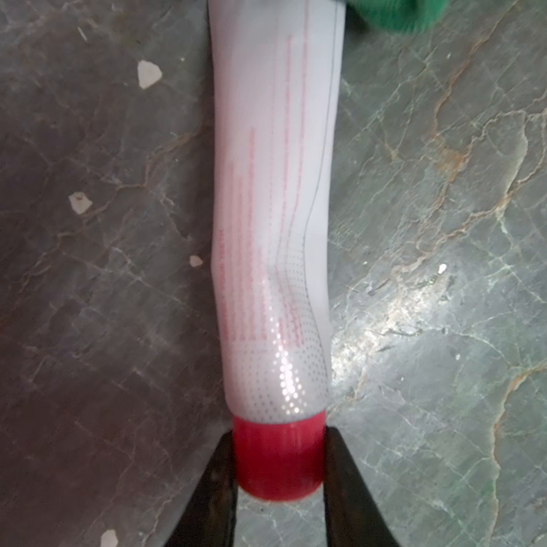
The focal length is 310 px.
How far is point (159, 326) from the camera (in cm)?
11.2
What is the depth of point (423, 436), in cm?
12.5
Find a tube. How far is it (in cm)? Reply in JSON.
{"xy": [277, 40], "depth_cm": 8.8}
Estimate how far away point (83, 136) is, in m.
0.107
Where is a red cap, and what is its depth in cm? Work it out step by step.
Pixel: (277, 451)
Endpoints: (279, 423), (283, 501)
Size in pixels = sqrt((283 - 279)**2 + (501 - 423)**2) = 78 px
Actual size ~ 1.9 cm
Distance from the camera = focal length * actual size / size in pixels = 310 * 1.9 / 78 = 7.6 cm
